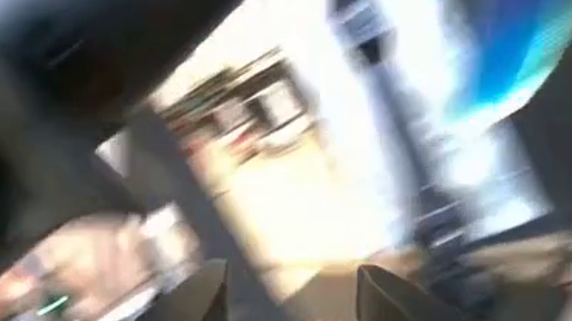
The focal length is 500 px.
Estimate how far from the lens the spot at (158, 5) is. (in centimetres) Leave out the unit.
9.9

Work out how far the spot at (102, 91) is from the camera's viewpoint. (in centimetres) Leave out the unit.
9.9

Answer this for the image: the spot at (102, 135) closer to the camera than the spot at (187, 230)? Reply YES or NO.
YES

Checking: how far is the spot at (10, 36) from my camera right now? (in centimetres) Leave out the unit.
8.4

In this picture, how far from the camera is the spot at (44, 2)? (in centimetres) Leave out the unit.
8.5

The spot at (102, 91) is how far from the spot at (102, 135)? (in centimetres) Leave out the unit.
0.9

